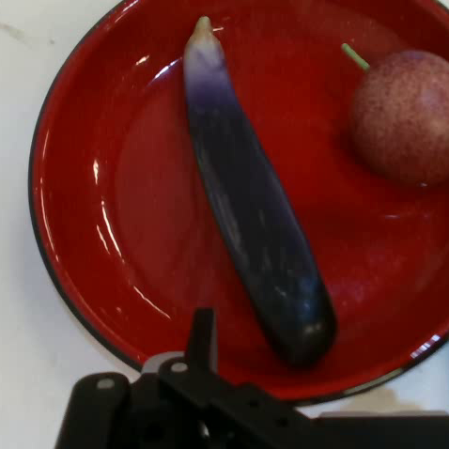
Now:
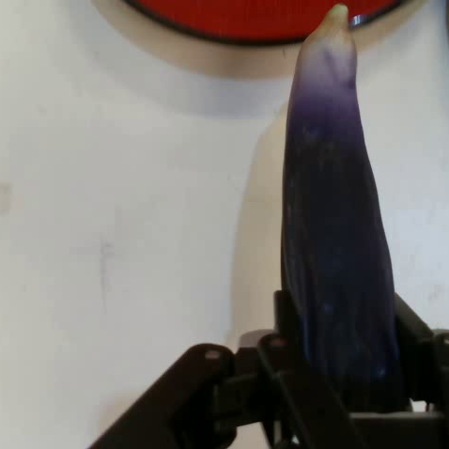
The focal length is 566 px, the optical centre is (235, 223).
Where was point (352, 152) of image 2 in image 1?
moved
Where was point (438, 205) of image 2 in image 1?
out of view
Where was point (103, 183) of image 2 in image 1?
out of view
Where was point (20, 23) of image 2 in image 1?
out of view
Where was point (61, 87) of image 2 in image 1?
[7, 397]
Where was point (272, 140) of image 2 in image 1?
out of view
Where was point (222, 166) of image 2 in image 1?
out of view
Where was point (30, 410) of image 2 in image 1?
out of view
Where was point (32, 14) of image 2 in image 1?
out of view
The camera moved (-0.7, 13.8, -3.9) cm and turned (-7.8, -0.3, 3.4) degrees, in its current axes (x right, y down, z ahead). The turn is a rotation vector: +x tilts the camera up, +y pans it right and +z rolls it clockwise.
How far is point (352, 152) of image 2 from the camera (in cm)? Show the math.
Same point in image 1: it moved, so can't triangulate
Depth ≈ 17.4 cm
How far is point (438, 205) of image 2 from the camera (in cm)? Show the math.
Same point in image 1: out of view, so can't triangulate
Depth ≈ 30.6 cm
